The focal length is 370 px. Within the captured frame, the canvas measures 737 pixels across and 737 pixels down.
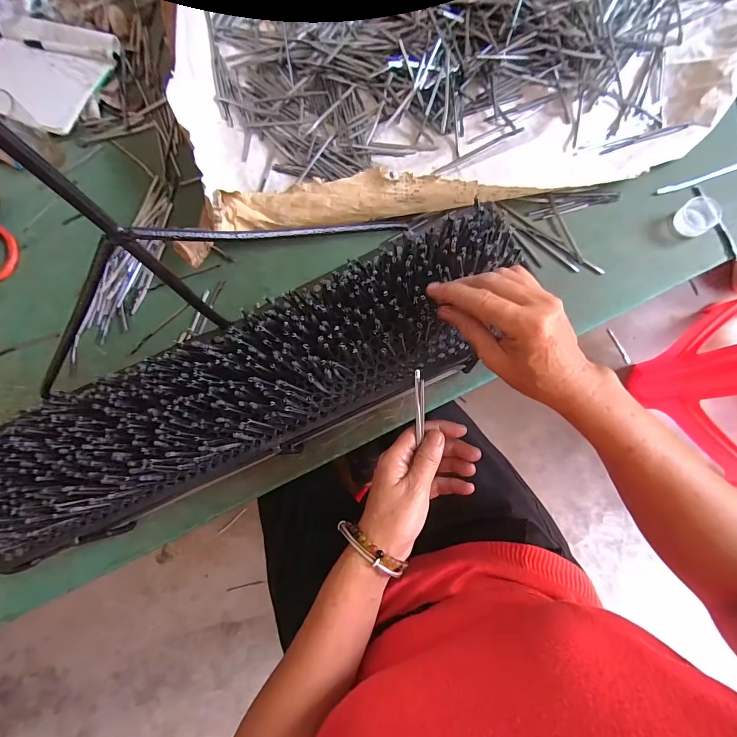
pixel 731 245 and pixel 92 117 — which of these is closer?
pixel 731 245

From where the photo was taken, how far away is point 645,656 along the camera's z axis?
0.672 feet

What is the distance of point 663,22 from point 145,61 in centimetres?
72.7

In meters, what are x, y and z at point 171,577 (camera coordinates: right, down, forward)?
(-0.547, 0.584, 1.004)

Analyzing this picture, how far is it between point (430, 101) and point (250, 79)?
0.869 ft

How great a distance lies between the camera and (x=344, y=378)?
14.42 inches

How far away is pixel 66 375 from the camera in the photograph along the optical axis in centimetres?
48.9

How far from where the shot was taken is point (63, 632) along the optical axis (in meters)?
1.013

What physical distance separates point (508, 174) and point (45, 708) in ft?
5.489

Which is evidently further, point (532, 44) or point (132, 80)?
point (132, 80)

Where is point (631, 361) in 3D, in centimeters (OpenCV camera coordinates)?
(71.6, -1.3, 100.0)

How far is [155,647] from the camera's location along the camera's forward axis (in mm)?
990

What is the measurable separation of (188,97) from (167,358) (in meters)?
0.379

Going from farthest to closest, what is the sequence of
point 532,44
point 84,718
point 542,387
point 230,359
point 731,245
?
point 84,718
point 532,44
point 731,245
point 230,359
point 542,387

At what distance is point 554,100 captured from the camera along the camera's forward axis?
49.6 centimetres

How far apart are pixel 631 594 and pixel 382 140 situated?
113.8 cm

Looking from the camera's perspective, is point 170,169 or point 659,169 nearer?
point 659,169

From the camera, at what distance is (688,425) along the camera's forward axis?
2.851 ft

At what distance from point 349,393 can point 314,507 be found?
231 mm

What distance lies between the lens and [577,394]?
273mm

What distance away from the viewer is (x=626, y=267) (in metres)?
0.448

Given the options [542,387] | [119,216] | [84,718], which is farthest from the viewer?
[84,718]

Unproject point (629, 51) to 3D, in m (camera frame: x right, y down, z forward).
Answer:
(0.334, -0.402, 0.489)
